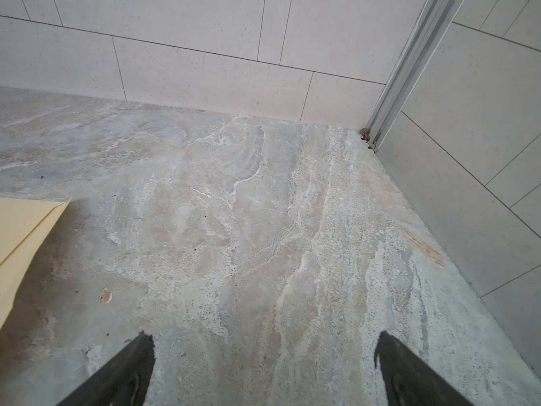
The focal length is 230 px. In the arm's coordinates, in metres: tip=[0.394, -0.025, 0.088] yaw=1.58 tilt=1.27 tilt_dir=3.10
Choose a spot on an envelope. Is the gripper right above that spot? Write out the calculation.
Envelope: at (1, 229)
Going straight down, the gripper lands at: (242, 393)
Offset right in the image: about -0.206 m
Offset up in the image: about 0.100 m
Image right, in the arm's axes = (cos(yaw), sin(yaw)) = (cos(1.58), sin(1.58)) = (-0.009, 1.000)
Image up, in the arm's axes = (-sin(yaw), cos(yaw)) = (-1.000, -0.009)
Move = offset right * image right + offset up * image up = -0.206 * (-0.009, 1.000) + 0.100 * (-1.000, -0.009) = (-0.098, -0.207) m
New position = tip + move = (0.394, -0.025) + (-0.098, -0.207) = (0.296, -0.232) m
Length of the move = sqrt((-0.098)^2 + (-0.207)^2) = 0.229 m
Lined up (within 0.02 m)? 0.229 >= 0.02, so no
